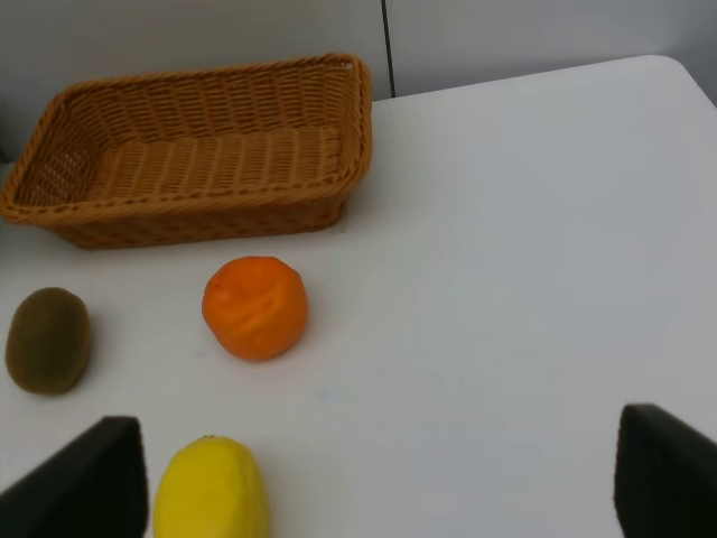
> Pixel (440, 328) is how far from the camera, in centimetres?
That's 47.9 cm.
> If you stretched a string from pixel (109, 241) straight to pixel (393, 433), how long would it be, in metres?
My estimate is 0.291 m.
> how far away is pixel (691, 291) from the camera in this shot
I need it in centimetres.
I'd estimate 48.0 cm.
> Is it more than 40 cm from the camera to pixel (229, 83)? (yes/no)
Yes
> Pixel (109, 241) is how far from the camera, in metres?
Depth: 0.560 m.
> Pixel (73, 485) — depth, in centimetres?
It's about 10.0 cm away.
